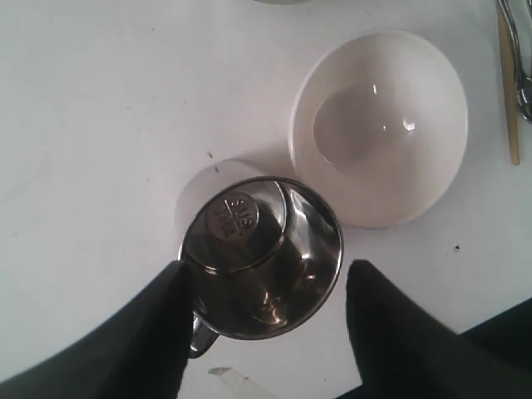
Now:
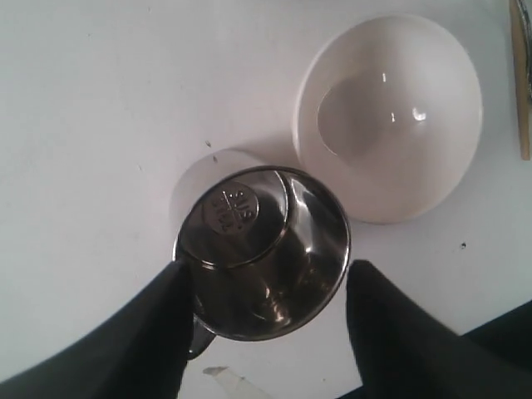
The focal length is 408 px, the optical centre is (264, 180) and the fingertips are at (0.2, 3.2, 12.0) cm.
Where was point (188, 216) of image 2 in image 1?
[192, 223]
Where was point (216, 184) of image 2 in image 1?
[218, 194]
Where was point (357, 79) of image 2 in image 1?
[350, 92]
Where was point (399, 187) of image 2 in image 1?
[390, 193]
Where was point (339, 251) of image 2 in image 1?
[334, 257]
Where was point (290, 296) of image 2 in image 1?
[287, 300]
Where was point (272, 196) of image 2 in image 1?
[271, 205]
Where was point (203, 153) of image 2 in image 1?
[205, 164]
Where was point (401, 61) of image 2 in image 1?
[392, 74]
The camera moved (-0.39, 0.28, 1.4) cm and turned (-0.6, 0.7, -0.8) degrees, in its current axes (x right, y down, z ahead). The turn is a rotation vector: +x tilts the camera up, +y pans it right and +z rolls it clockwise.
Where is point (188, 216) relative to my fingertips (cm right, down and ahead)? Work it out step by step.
Match in image 1: (192, 223)
Lens distortion: small
With the camera's turn undone = (192, 223) rotated by (0.6, -0.7, 0.8) degrees = (186, 218)
Shift in x = 186 − 188 = -2 px, too small to triangulate
Depth ≈ 17.2 cm
Right of the camera = (x − centre x) × depth ÷ focal length = (188 − 264) × 17.2 ÷ 408 = -3.2 cm
Down from the camera = (y − centre y) × depth ÷ focal length = (216 − 180) × 17.2 ÷ 408 = 1.5 cm
Offset = (right, down, depth) − fingertips = (-3.2, 1.5, 17.2) − (0.2, 3.2, 12.0) = (-3.4, -1.7, 5.2) cm
Between the fingers? no
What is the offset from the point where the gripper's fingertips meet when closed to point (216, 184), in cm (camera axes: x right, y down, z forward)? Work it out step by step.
Match in image 1: (218, 194)
Lens distortion: small
With the camera's turn undone = (218, 194) rotated by (0.6, -0.7, 0.8) degrees = (213, 189)
Shift in y = 189 − 184 = 5 px, too small to triangulate
Depth ≈ 17.6 cm
Right of the camera = (x − centre x) × depth ÷ focal length = (216 − 264) × 17.6 ÷ 408 = -2.1 cm
Down from the camera = (y − centre y) × depth ÷ focal length = (184 − 180) × 17.6 ÷ 408 = 0.2 cm
Offset = (right, down, depth) − fingertips = (-2.1, 0.2, 17.6) − (0.2, 3.2, 12.0) = (-2.3, -3.0, 5.6) cm
Between the fingers? no
